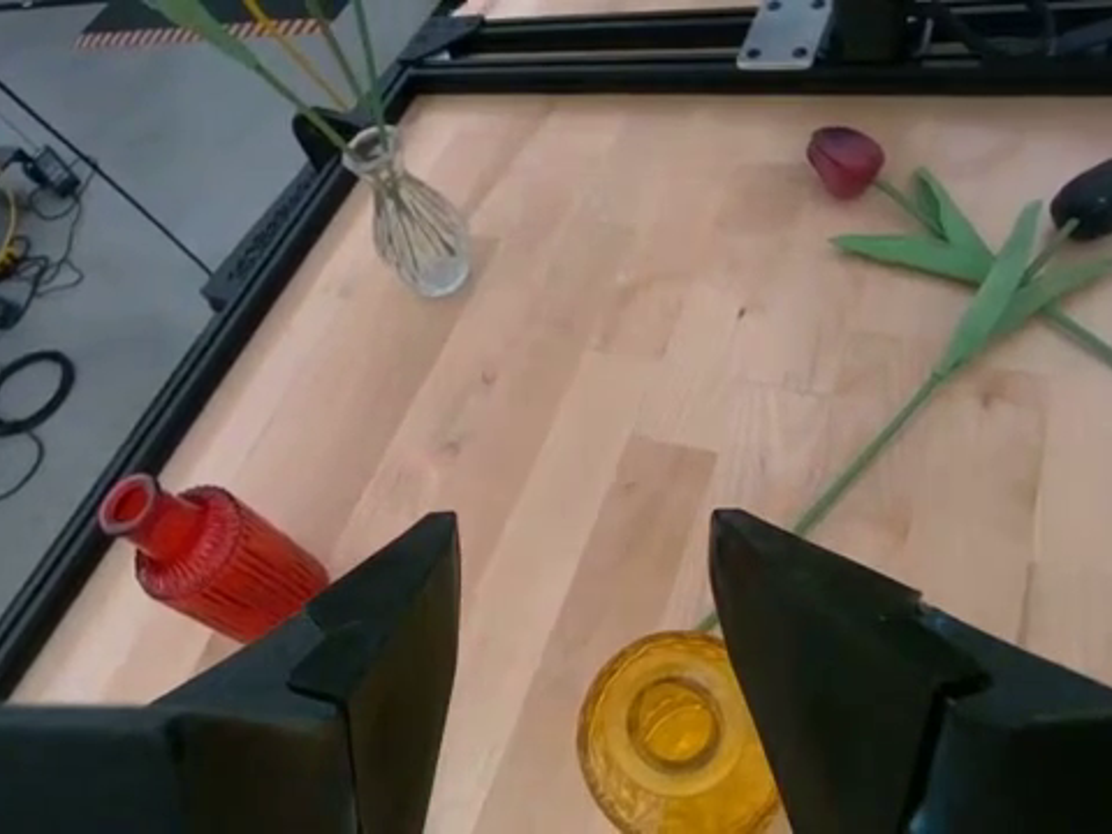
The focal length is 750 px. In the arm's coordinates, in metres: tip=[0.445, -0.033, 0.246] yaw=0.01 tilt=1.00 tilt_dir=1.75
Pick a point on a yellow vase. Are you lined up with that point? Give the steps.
Yellow vase: at (675, 735)
Spot straight below the gripper: (670, 769)
Error right in the picture ≈ 0.003 m
Error up in the picture ≈ 0.010 m
Picture right, in the arm's axes = (cos(yaw), sin(yaw)) = (cos(0.01), sin(0.01)) = (1.000, 0.010)
Picture up, in the arm's axes = (-sin(yaw), cos(yaw)) = (-0.010, 1.000)
Move = error right · picture right + error up · picture up = 0.003 · (1.000, 0.010) + 0.010 · (-0.010, 1.000) = (0.003, 0.010) m
New position = tip + move = (0.445, -0.033) + (0.003, 0.010) = (0.448, -0.023) m
Distance to move = √(0.003² + 0.010²) = 0.010 m
Lined up (within 0.02 m)? 0.010 < 0.02, so yes
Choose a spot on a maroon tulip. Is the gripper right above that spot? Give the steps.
Maroon tulip: at (846, 161)
Spot straight below the gripper: (670, 769)
Error right in the picture ≈ 0.138 m
Error up in the picture ≈ 0.330 m
Picture right, in the arm's axes = (cos(yaw), sin(yaw)) = (cos(0.01), sin(0.01)) = (1.000, 0.010)
Picture up, in the arm's axes = (-sin(yaw), cos(yaw)) = (-0.010, 1.000)
Move = error right · picture right + error up · picture up = 0.138 · (1.000, 0.010) + 0.330 · (-0.010, 1.000) = (0.135, 0.331) m
New position = tip + move = (0.445, -0.033) + (0.135, 0.331) = (0.580, 0.298) m
Distance to move = √(0.135² + 0.331²) = 0.357 m
Lined up (within 0.02 m)? 0.357 ≥ 0.02, so no
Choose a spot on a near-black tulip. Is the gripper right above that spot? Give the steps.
Near-black tulip: at (1103, 191)
Spot straight below the gripper: (670, 769)
Error right in the picture ≈ 0.241 m
Error up in the picture ≈ 0.260 m
Picture right, in the arm's axes = (cos(yaw), sin(yaw)) = (cos(0.01), sin(0.01)) = (1.000, 0.010)
Picture up, in the arm's axes = (-sin(yaw), cos(yaw)) = (-0.010, 1.000)
Move = error right · picture right + error up · picture up = 0.241 · (1.000, 0.010) + 0.260 · (-0.010, 1.000) = (0.238, 0.262) m
New position = tip + move = (0.445, -0.033) + (0.238, 0.262) = (0.683, 0.229) m
Distance to move = √(0.238² + 0.262²) = 0.354 m
Lined up (within 0.02 m)? 0.354 ≥ 0.02, so no
